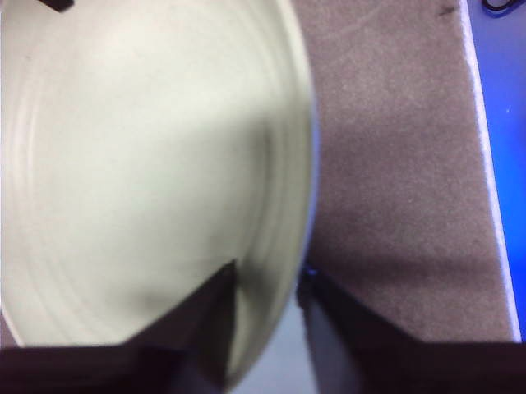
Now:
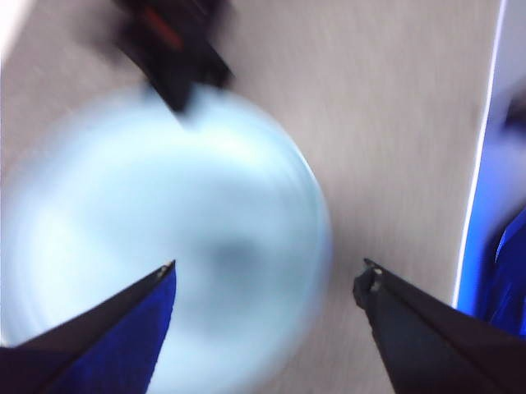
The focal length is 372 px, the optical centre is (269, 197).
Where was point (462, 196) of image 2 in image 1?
[464, 135]
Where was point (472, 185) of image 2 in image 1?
[474, 113]
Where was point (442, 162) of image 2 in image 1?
[422, 98]
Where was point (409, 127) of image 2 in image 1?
[364, 66]
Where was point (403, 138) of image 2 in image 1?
[361, 83]
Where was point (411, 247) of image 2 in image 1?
[419, 227]
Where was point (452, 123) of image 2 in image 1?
[417, 38]
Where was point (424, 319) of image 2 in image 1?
on the gripper
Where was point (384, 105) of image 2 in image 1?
[323, 50]
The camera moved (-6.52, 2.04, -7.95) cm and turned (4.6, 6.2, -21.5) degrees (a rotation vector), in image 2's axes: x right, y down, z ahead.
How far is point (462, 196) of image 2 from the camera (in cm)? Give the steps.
Match in image 1: (464, 135)
Lens distortion: small
Corrected for the turn = (464, 135) rotated by (-4.6, -6.2, 21.5) degrees = (419, 231)
Parallax in x = 419 − 462 = -43 px
Pixels from centre = 419 − 269 = 150 px
Depth = (focal length × move right − pixels from centre × move ahead) ÷ parallax = (372 × (-6.52) − 150 × (-7.95)) ÷ (-43) = (-2425.44 − (-1192.5)) ÷ (-43) = -1232.94 ÷ (-43) = 28.7 cm
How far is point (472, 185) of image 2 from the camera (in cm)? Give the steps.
Match in image 1: (474, 113)
Lens distortion: small
Corrected for the turn = (474, 113) rotated by (-4.6, -6.2, 21.5) degrees = (434, 215)
Parallax in x = 434 − 472 = -38 px
Pixels from centre = 434 − 269 = 165 px
Depth = (focal length × move right − pixels from centre × move ahead) ÷ parallax = (372 × (-6.52) − 165 × (-7.95)) ÷ (-38) = (-2425.44 − (-1311.75)) ÷ (-38) = -1113.69 ÷ (-38) = 29.3 cm
